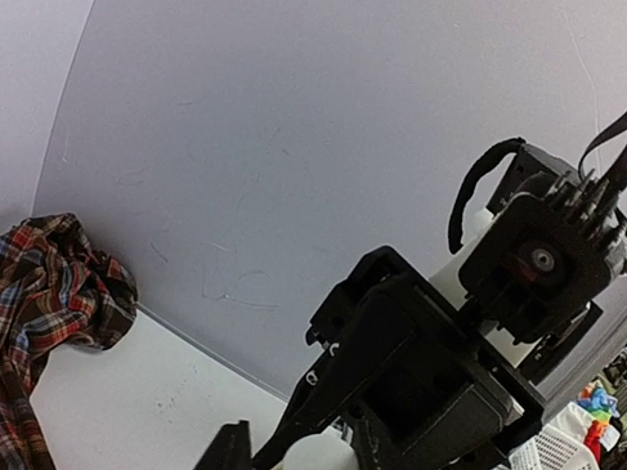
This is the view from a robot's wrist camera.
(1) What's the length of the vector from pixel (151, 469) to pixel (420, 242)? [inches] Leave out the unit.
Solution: 19.9
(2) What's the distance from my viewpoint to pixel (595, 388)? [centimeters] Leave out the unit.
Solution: 115.4
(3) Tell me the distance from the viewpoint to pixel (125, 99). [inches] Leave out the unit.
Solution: 26.1
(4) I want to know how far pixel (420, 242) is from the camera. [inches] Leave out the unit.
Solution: 25.2
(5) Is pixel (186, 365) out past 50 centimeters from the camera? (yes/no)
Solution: yes
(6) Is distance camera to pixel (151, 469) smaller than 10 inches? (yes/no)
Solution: no
